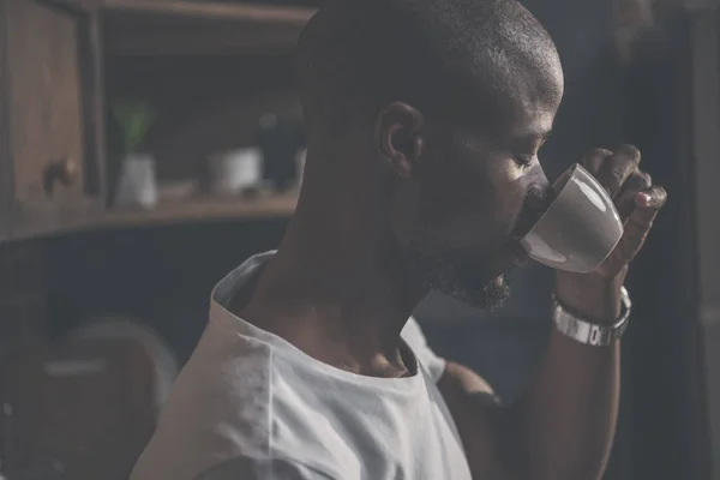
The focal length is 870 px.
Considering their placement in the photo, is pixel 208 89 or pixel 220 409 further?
pixel 208 89

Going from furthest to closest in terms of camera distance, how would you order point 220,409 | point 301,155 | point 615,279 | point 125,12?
point 301,155 → point 125,12 → point 615,279 → point 220,409

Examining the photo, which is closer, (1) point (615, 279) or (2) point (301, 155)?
(1) point (615, 279)

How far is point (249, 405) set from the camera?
2.13 ft

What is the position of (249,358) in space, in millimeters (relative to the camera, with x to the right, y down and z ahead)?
(-86, 92, 678)

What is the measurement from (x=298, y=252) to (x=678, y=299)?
1133mm

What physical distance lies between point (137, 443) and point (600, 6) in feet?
4.50

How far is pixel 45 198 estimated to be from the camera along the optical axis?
105 centimetres

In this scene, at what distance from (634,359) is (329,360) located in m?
1.30

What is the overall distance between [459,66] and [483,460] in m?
0.43

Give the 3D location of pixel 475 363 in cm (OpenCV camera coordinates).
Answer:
(27, 29, 204)

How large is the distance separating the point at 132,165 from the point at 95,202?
0.27 m

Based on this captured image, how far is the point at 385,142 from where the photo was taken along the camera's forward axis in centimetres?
67

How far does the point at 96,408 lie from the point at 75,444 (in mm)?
68

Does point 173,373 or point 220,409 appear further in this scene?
point 173,373

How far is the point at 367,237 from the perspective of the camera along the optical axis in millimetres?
708

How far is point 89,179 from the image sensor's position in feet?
4.31

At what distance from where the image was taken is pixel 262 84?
1881 mm

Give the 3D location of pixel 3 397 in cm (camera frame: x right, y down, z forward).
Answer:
(-55, 24, 135)

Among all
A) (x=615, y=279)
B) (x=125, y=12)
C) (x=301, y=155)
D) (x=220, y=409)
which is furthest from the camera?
(x=301, y=155)

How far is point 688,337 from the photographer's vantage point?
159cm

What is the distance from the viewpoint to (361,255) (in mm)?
713

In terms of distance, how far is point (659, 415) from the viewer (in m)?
1.75
